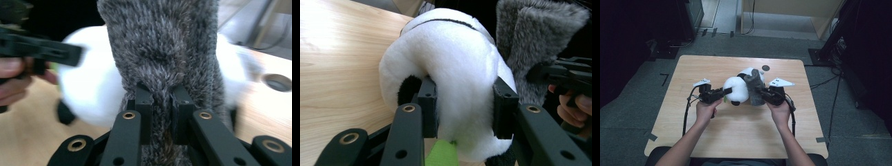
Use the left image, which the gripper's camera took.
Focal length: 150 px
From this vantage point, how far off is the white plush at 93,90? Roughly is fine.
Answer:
13 cm
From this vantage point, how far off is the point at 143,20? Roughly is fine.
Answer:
8 cm
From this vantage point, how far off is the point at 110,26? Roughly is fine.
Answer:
9 cm
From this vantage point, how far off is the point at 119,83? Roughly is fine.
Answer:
13 cm
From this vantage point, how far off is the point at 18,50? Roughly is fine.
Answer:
15 cm
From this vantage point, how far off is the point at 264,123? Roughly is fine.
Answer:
23 cm
